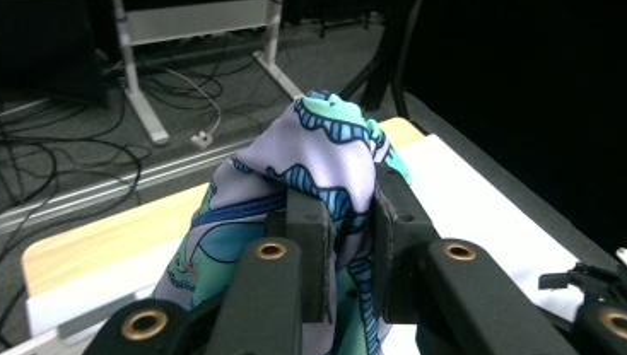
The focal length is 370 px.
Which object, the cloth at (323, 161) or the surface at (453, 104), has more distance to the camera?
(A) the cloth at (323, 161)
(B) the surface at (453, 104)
(B)

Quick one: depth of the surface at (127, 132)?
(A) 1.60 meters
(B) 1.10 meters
(A)

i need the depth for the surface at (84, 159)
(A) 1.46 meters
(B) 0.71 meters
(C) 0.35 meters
(A)

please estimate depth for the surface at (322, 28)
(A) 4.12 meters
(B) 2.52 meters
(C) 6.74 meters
(B)

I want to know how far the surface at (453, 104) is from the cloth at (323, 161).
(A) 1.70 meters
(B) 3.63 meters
(A)

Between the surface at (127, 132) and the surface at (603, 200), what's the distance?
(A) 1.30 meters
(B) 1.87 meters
(B)

